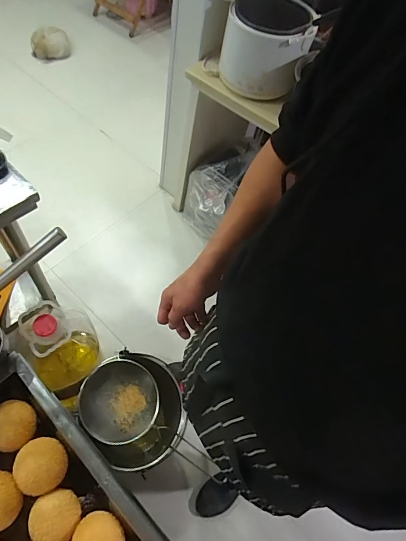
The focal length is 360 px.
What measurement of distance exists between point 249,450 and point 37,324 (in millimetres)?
702

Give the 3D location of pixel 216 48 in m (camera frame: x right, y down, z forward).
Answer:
(0.041, -0.793, 1.246)

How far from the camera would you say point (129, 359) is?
113.4cm

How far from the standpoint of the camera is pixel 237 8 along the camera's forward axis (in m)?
1.01

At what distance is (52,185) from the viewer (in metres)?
1.89

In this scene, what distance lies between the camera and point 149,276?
161.6 cm

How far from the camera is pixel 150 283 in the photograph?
1.61 m

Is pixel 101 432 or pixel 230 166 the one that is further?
pixel 230 166

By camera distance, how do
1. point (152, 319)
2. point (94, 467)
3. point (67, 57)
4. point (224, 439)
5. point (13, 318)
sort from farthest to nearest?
point (67, 57) > point (152, 319) > point (13, 318) > point (94, 467) > point (224, 439)

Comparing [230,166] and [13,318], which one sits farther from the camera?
[230,166]

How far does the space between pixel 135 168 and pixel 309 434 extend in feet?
6.25

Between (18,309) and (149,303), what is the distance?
1.750 ft

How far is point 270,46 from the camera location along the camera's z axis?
1.01 meters

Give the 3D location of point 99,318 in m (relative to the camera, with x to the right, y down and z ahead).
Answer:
(-0.458, 0.208, 1.524)

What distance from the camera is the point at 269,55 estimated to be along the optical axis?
1022 mm

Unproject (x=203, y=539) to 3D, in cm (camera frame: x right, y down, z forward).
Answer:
(-0.5, 84.6, 115.4)

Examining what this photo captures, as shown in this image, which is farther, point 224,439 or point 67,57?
point 67,57

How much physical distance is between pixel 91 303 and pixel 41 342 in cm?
58.7

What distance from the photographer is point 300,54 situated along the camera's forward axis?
3.442 feet

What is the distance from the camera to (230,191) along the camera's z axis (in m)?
1.45

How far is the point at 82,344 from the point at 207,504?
69.8cm

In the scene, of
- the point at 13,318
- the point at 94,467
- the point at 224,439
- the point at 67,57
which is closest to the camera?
the point at 224,439

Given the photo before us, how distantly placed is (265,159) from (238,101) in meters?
0.79
